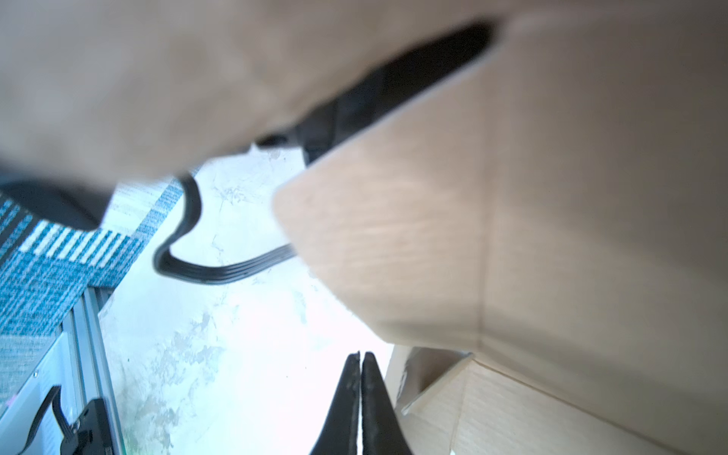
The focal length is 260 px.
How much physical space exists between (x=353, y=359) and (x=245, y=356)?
0.782 feet

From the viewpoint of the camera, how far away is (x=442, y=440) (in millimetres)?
176

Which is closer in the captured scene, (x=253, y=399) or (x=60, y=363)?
(x=253, y=399)

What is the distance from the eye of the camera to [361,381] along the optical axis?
3.01 inches

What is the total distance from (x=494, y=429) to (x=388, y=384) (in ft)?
0.250

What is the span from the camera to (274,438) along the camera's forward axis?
227 mm

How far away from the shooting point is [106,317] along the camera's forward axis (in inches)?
16.18

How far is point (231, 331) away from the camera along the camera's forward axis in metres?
0.290

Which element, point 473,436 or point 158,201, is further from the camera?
point 158,201

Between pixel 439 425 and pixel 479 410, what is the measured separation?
0.029 metres

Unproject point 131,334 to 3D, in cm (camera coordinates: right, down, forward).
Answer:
(-33.1, 14.9, 37.0)

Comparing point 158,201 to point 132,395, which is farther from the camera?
point 158,201

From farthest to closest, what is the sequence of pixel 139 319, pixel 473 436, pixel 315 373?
1. pixel 139 319
2. pixel 315 373
3. pixel 473 436

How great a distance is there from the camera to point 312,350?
24.0 cm

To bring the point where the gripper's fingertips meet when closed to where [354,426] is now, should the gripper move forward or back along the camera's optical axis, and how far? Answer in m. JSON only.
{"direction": "back", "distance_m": 0.031}

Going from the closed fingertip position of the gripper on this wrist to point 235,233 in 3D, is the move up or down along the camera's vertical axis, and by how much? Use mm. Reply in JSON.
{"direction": "up", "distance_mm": 39}

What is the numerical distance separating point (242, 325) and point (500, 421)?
0.832 feet

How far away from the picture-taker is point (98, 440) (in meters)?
0.310

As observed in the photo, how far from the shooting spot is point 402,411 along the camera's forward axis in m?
0.192

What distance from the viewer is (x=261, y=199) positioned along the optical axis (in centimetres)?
34.6

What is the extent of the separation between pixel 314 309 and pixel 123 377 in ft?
1.013

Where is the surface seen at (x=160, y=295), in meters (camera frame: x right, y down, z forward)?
(-0.287, 0.096, 0.369)

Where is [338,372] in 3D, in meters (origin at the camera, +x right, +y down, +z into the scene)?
(-0.019, 0.120, 0.223)

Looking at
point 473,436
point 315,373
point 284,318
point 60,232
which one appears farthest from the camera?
point 60,232

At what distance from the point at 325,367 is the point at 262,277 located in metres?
0.124

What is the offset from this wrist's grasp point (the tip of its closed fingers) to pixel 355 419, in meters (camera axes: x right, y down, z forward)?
(0.000, -0.003, -0.028)

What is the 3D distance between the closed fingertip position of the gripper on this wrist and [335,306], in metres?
0.154
